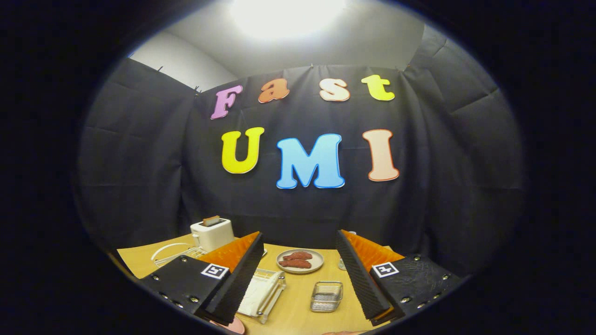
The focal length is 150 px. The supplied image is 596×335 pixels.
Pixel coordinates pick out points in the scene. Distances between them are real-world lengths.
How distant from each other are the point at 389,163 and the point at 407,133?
260 millimetres

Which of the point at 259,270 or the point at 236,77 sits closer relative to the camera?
the point at 259,270

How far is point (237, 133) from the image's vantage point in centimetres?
90.4

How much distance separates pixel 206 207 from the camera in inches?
33.88

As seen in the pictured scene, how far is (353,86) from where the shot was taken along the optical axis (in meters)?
0.82

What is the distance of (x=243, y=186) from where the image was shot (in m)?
0.84

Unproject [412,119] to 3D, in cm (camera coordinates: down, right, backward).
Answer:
(-37.8, 66.4, -69.6)

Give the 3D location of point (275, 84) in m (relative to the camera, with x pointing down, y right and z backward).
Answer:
(-0.753, -0.201, -0.938)

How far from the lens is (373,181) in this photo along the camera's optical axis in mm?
715

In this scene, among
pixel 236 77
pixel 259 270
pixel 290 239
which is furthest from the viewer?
pixel 236 77

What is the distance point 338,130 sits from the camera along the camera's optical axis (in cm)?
78.8

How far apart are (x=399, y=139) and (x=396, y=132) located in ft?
0.18

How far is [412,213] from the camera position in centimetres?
64.9

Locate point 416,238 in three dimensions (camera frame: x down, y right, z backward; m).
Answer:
(0.429, 0.656, -0.617)

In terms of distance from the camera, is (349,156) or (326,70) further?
(326,70)

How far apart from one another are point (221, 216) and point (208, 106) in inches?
40.96

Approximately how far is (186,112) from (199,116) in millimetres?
155

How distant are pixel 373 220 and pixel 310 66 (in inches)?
51.31

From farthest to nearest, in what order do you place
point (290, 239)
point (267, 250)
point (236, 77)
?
point (236, 77) > point (290, 239) > point (267, 250)

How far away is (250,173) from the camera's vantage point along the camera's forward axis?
843 millimetres

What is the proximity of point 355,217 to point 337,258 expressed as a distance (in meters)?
0.26

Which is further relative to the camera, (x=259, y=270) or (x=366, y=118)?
(x=366, y=118)

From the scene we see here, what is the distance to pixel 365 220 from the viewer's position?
69.5cm
